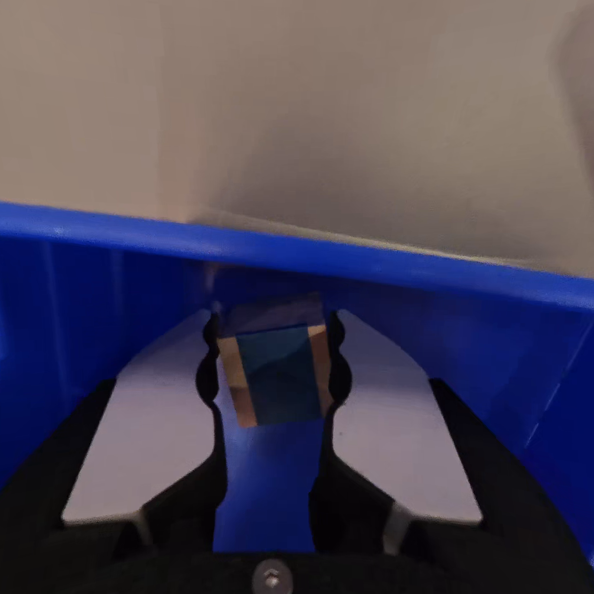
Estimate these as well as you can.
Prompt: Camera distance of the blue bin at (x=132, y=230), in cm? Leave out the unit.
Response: 5.2

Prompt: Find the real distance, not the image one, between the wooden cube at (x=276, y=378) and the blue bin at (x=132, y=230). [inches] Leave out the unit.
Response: 3.4

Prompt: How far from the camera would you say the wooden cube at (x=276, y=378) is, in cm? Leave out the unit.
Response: 12.5

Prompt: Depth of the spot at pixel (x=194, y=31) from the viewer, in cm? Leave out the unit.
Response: 13.6

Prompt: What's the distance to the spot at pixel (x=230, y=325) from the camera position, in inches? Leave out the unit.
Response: 5.2

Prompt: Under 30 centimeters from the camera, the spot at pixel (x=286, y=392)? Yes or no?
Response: Yes

